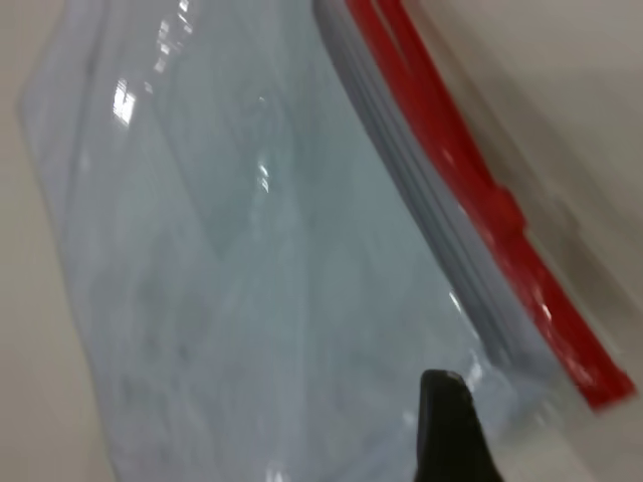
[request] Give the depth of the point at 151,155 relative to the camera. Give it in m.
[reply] ~0.30 meters
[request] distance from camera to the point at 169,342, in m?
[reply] ~0.28 meters
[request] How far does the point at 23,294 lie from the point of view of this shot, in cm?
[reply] ~39 centimeters
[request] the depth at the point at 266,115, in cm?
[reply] ~24 centimeters
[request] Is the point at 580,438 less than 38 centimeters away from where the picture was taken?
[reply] yes
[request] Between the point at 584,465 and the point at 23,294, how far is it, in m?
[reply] ~0.35 meters
